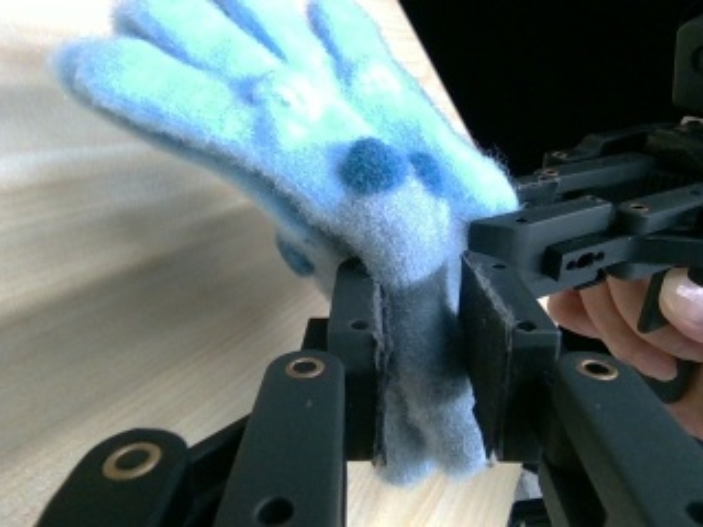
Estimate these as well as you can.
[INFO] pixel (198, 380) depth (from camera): 14.4 cm
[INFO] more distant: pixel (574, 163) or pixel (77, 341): Pixel (574, 163)
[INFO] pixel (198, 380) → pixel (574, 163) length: 14.6 cm
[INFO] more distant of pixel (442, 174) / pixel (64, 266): Pixel (64, 266)
